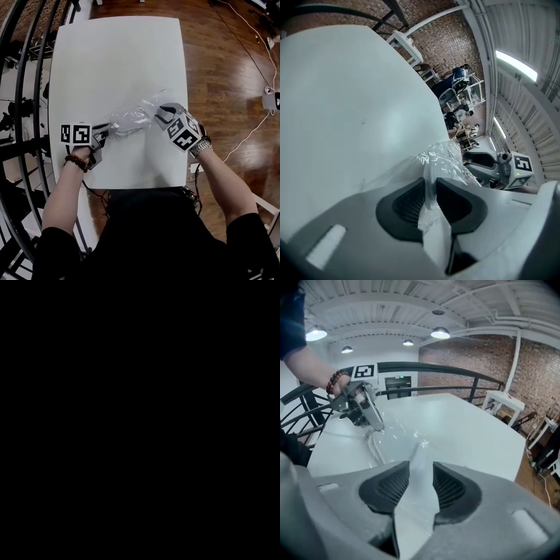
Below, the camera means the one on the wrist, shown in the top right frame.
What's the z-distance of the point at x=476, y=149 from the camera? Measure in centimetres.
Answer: That's 21 cm.
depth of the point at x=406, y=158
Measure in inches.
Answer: The point at x=406, y=158 sits about 6 in away.
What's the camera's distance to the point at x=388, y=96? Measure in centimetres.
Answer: About 17 cm.
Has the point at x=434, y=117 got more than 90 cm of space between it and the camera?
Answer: no
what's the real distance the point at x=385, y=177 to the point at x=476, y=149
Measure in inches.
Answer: Close to 9 in.
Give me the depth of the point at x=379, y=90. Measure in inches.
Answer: The point at x=379, y=90 sits about 6 in away.
